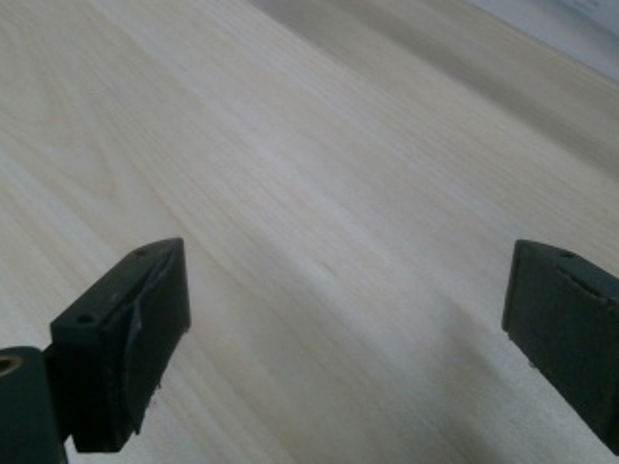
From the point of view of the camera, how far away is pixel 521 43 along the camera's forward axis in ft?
0.518

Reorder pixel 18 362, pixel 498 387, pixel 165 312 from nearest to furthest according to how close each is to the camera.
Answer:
1. pixel 18 362
2. pixel 165 312
3. pixel 498 387

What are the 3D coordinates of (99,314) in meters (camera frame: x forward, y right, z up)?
(0.063, -0.032, -0.012)

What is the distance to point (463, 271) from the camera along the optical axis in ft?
0.400

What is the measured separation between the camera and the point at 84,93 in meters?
0.163

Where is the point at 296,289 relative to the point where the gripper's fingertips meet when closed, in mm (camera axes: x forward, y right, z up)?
(10, -12, -10)

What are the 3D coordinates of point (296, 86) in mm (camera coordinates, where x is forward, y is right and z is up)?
(156, -5, 54)

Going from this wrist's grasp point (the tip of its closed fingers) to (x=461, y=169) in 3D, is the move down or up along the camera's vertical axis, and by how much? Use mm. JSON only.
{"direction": "up", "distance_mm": 27}

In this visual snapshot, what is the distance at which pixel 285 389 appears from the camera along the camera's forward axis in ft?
0.363

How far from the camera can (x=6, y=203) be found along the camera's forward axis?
143mm

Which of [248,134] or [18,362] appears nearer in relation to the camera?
[18,362]

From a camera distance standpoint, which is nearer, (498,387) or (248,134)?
(498,387)

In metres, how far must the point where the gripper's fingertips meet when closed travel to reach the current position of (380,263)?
0.018

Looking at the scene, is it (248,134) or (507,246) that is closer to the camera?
(507,246)

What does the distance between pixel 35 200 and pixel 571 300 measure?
0.158 metres

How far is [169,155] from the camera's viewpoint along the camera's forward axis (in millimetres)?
146

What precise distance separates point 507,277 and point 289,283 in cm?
6.3

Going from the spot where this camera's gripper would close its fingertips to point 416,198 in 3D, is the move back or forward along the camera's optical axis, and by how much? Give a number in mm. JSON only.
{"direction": "forward", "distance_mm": 21}

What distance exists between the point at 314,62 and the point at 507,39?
0.074 metres

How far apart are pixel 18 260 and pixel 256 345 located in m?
0.083

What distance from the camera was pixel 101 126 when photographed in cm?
15.5

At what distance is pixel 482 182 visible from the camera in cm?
13.4

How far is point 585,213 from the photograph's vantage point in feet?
0.420

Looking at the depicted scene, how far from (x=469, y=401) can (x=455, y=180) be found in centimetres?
6.6

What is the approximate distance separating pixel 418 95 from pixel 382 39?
0.031 meters

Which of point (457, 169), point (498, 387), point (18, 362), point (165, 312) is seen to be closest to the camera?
point (18, 362)

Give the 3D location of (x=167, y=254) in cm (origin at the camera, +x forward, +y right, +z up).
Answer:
(8.5, -2.9, -0.5)
